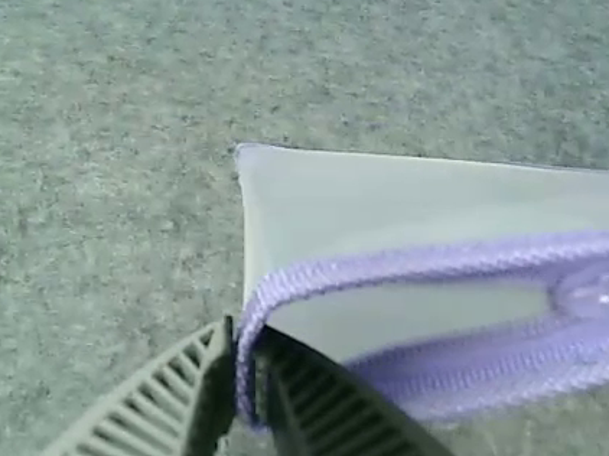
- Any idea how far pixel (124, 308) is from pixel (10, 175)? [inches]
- Straight line: 3.3 inches.
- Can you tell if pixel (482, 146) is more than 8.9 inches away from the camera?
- Yes.
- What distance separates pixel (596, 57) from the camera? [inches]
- That's 16.5 inches.
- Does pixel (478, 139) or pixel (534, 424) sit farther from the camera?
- Pixel (478, 139), it's more distant.
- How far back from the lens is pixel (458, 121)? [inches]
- Pixel (458, 121) sits about 14.4 inches away.
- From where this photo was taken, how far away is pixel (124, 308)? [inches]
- Estimated at 10.6 inches.
